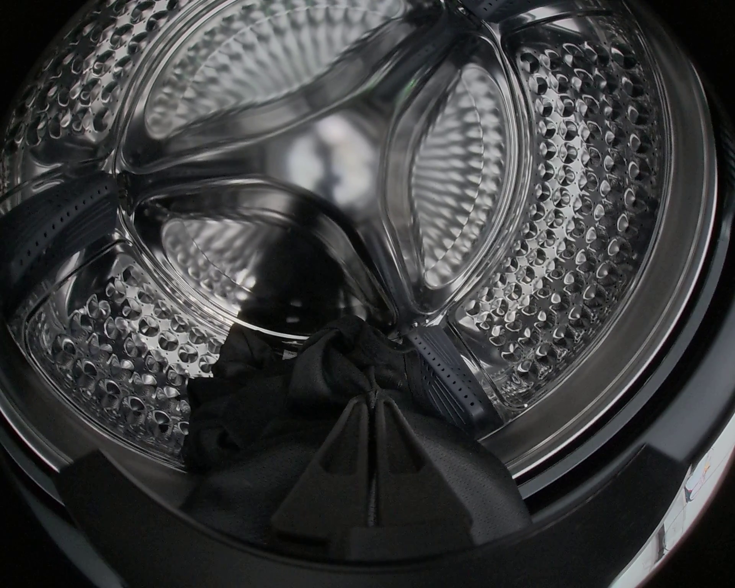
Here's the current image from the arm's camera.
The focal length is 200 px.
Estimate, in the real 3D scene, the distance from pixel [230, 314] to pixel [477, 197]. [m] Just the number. 0.375
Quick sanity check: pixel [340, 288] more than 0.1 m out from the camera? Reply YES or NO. YES
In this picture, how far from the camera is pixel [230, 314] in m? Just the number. 0.248
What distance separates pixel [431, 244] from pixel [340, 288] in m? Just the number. 0.129
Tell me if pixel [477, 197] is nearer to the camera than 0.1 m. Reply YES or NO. NO
